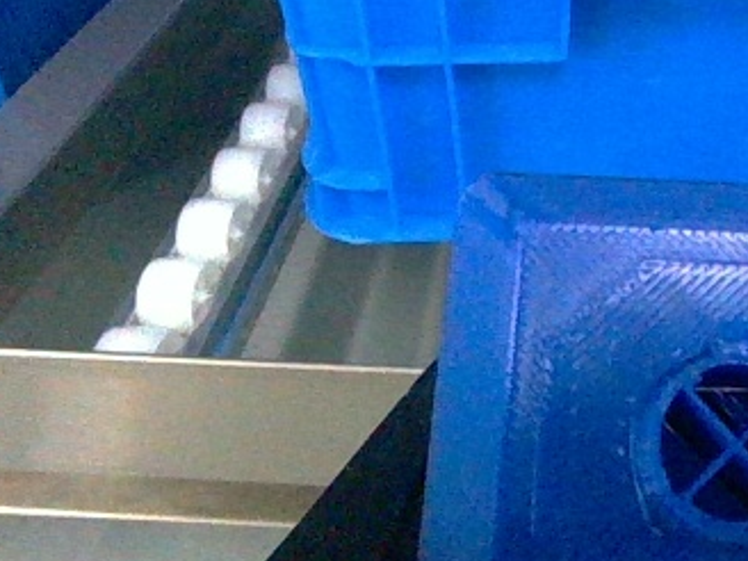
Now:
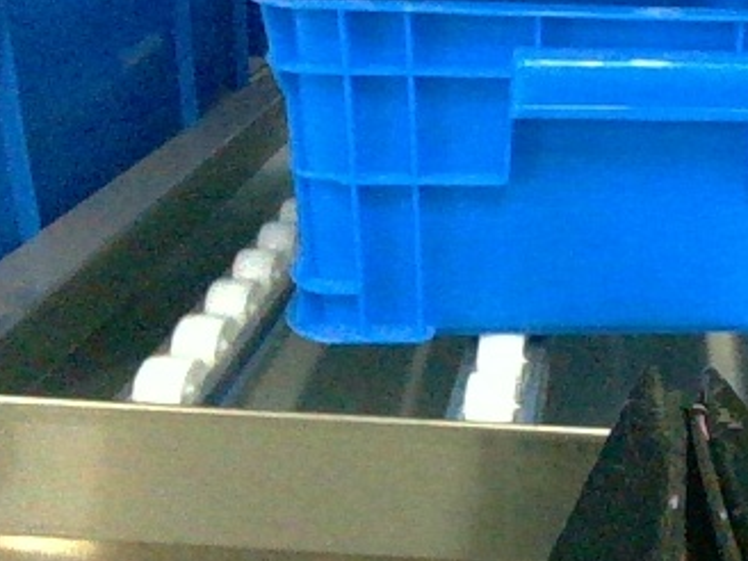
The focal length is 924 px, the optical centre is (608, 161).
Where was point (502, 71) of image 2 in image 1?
out of view
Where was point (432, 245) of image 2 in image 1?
[473, 130]
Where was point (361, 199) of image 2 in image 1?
[380, 82]
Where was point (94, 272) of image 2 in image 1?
[75, 150]
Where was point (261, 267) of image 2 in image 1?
[272, 127]
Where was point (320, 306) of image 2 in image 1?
[343, 200]
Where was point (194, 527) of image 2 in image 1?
[223, 467]
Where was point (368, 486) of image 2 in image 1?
hidden
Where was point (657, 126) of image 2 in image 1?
out of view
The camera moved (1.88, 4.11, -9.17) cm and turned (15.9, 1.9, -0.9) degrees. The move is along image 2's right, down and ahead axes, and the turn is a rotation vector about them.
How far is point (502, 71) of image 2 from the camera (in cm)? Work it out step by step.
Same point in image 1: out of view, so can't triangulate
Depth by eye ≈ 37.1 cm
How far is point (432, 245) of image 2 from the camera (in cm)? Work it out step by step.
Same point in image 1: (473, 130)
Lens distortion: small
Corrected for the turn = (473, 130) rotated by (-15.9, -1.9, 0.9) degrees = (435, 389)
Disparity in y = 389 − 245 = 144 px
Pixels from centre = 389 − 161 = 228 px
Depth = (focal length × move down − pixels from centre × move ahead) / disparity = (924 × 4.11 − 228 × (-9.17)) / 144 = (3797.64 − (-2090.76)) / 144 = 5888.4 / 144 = 40.9 cm
